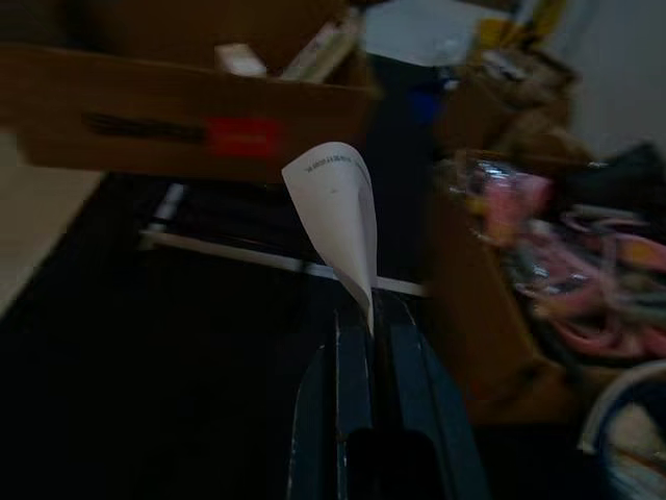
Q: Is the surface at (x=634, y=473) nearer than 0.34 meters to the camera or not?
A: no
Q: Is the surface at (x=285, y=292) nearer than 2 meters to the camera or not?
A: yes
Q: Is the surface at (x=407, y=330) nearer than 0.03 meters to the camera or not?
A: no
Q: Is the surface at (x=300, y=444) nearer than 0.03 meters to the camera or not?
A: no
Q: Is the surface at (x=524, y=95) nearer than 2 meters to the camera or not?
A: yes
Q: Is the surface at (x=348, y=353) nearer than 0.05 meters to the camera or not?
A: no
